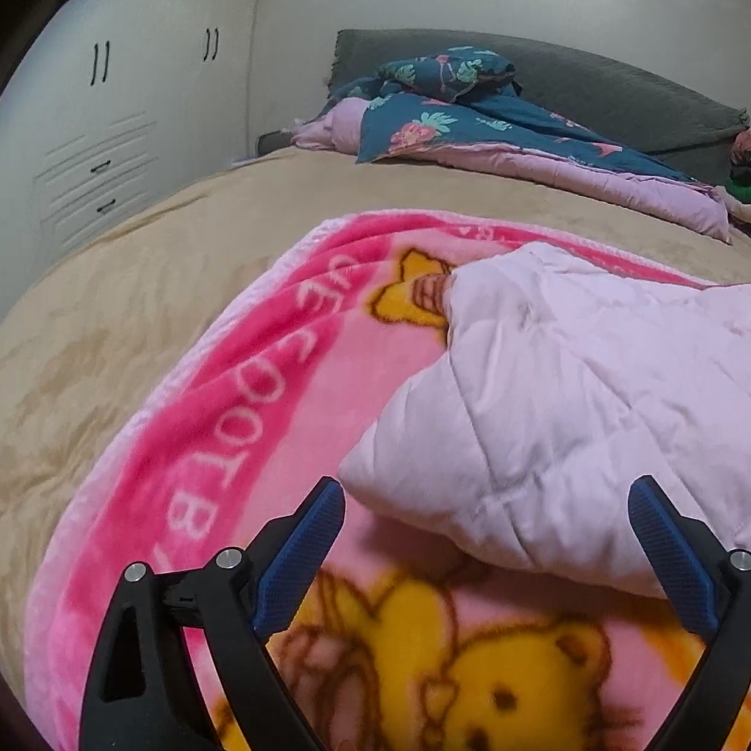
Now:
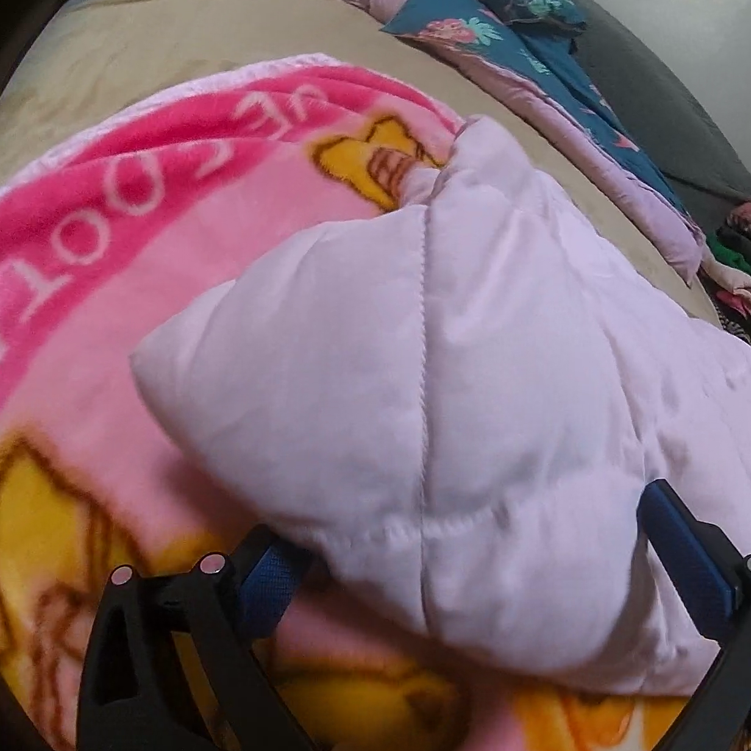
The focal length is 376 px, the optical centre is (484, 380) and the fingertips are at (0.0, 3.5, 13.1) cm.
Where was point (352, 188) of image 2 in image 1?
[410, 323]
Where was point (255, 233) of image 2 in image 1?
[360, 384]
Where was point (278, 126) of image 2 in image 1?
[334, 300]
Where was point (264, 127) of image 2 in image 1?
[324, 305]
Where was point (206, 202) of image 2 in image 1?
[317, 375]
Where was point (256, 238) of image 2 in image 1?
[363, 388]
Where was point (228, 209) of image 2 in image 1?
[334, 375]
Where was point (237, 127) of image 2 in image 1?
[305, 313]
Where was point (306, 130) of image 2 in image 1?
[355, 293]
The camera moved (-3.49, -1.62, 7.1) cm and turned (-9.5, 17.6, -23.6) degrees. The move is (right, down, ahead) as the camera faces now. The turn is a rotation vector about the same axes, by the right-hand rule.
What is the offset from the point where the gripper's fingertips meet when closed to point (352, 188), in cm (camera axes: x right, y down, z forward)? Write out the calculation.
Same point in image 1: (410, 323)
Lens distortion: too large to triangulate
Estimated depth ~ 21.8 cm
Right of the camera ~ -8.9 cm
Down from the camera ~ -13.0 cm
Offset = (right, down, depth) - fingertips = (-8.9, -13.0, 21.8) - (0.0, 3.5, 13.1) = (-8.9, -16.5, 8.7) cm
Is that point where the fingertips would close? no
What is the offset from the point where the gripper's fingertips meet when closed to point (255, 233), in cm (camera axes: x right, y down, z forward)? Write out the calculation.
Same point in image 1: (360, 384)
Lens distortion: too large to triangulate
Estimated depth ~ 15.3 cm
Right of the camera ~ -11.5 cm
Down from the camera ~ -7.4 cm
Offset = (right, down, depth) - fingertips = (-11.5, -7.4, 15.3) - (0.0, 3.5, 13.1) = (-11.5, -10.9, 2.2) cm
Is that point where the fingertips would close? no
